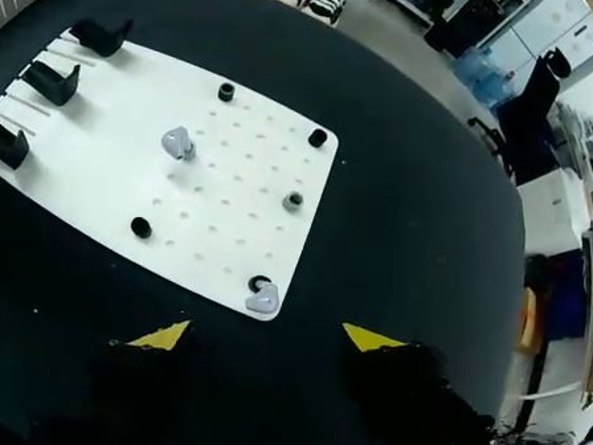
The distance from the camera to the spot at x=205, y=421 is 14.2cm.
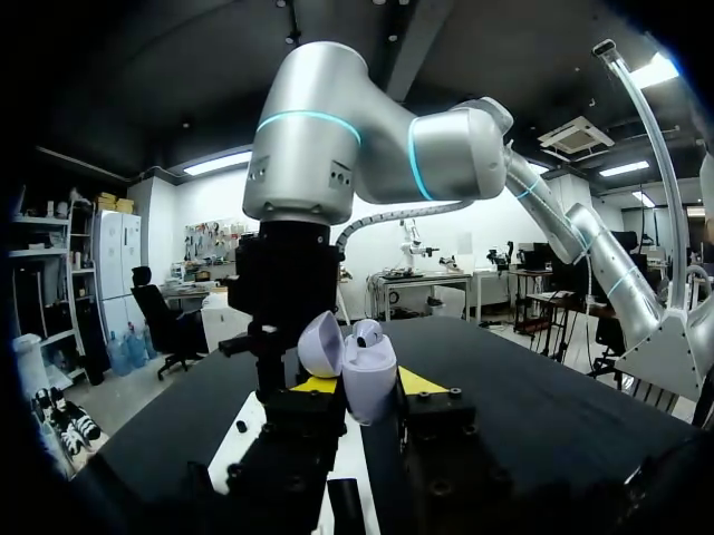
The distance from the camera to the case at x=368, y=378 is 9.2cm.
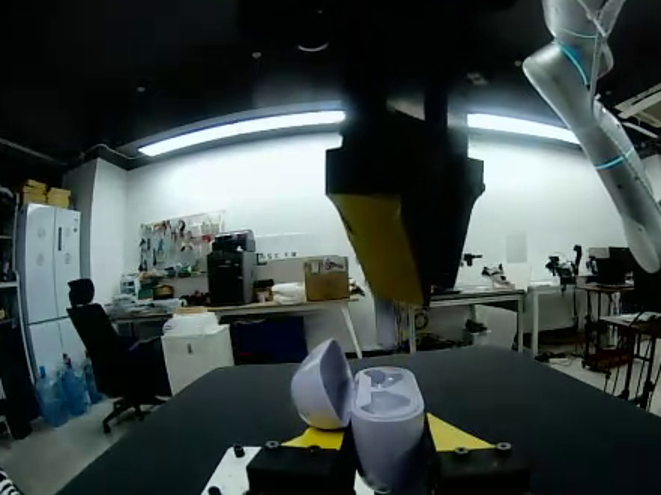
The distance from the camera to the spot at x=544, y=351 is 265.0cm.
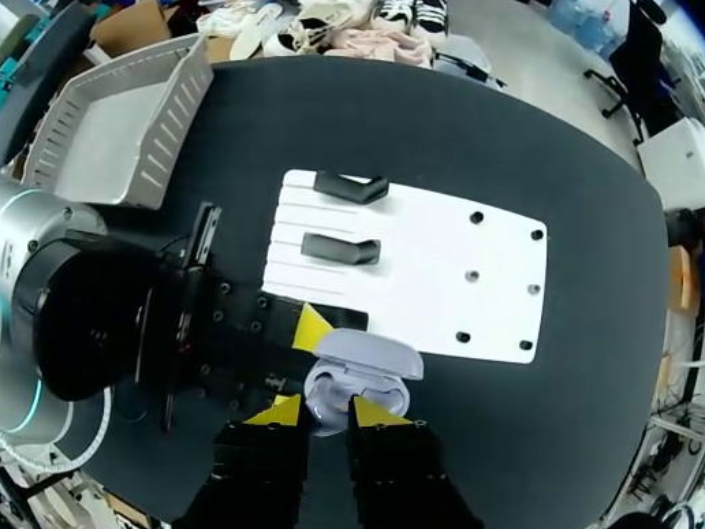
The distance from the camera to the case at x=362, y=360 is 11.2cm.
